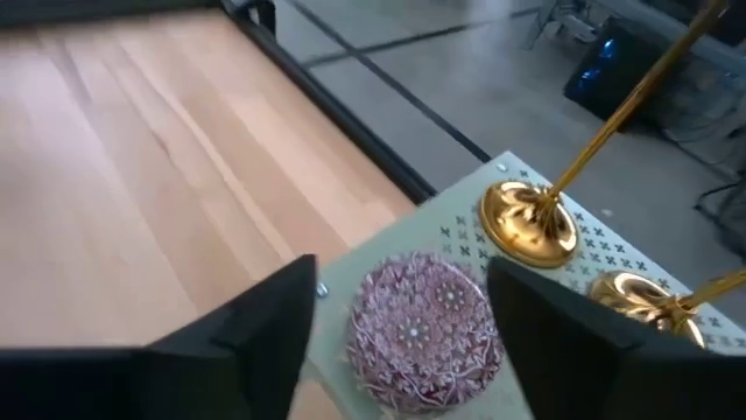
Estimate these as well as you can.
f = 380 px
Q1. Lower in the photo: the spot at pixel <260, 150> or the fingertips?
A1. the fingertips

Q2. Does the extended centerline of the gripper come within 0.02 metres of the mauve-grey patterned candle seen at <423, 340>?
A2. no

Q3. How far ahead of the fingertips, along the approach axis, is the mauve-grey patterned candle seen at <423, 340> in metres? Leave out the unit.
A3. 0.020

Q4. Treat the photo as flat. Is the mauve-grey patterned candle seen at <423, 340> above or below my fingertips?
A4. below

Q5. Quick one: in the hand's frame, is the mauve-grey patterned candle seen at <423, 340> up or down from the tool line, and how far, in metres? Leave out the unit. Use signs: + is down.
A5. 0.041

